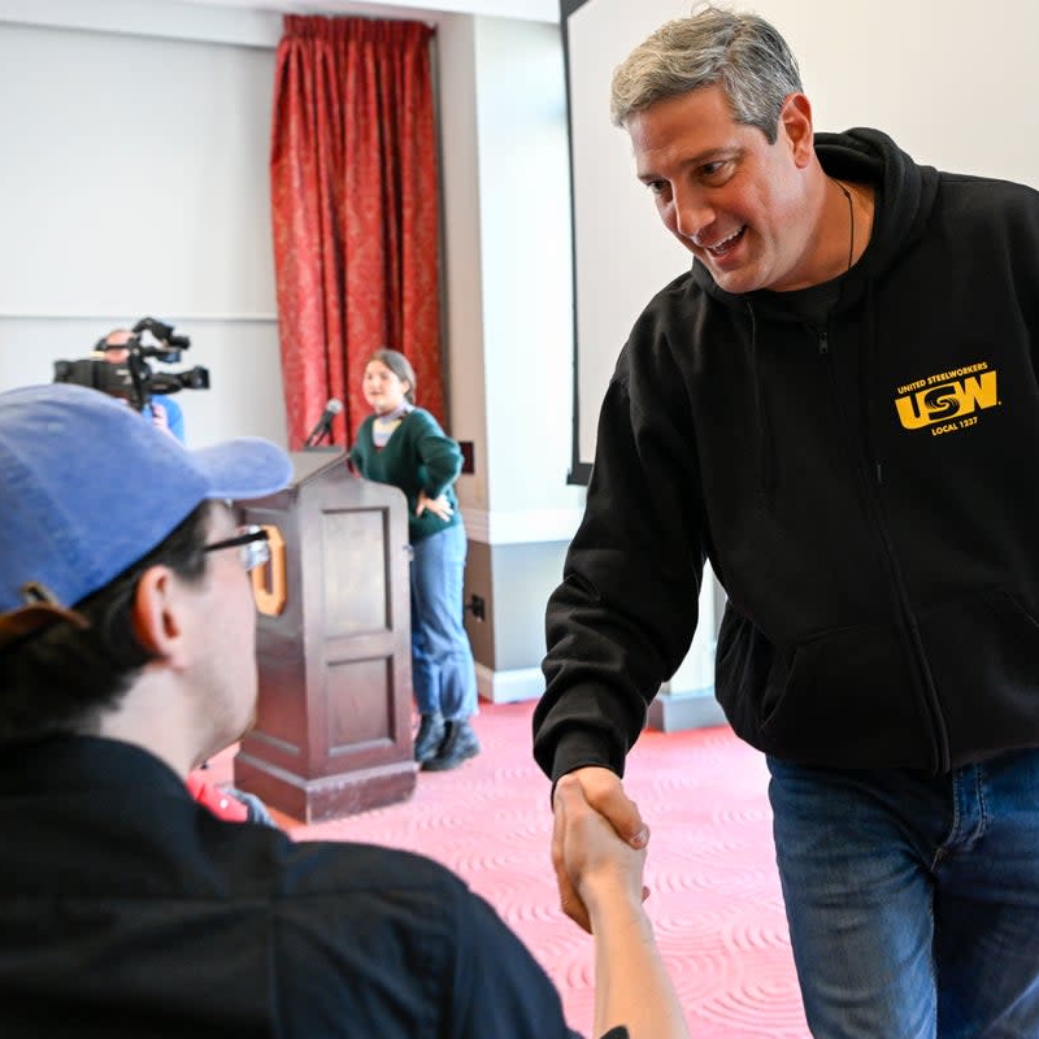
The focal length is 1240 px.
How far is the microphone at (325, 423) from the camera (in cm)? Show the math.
Edge pixels: (336, 398), (307, 448)
Physical size parallel to the image plane ≈ 19.3 cm
Apparent size = √((336 − 307)² + (448 − 398)²) = 58 px
Depth = focal length × physical size ÷ apparent size = 1240 × 19.3 ÷ 58 = 412.6 cm
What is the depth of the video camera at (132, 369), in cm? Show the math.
Edge pixels: (55, 382), (188, 337)
Physical size parallel to the image plane ≈ 35.1 cm
Apparent size = √((188 − 55)² + (382 − 337)²) = 140 px
Depth = focal length × physical size ÷ apparent size = 1240 × 35.1 ÷ 140 = 310.9 cm
